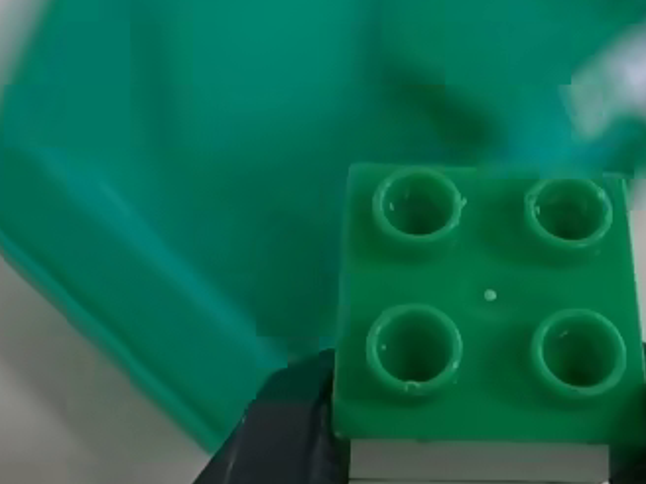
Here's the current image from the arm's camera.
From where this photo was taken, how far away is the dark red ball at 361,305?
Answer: The camera can't see the dark red ball from here.
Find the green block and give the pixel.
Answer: 489,335
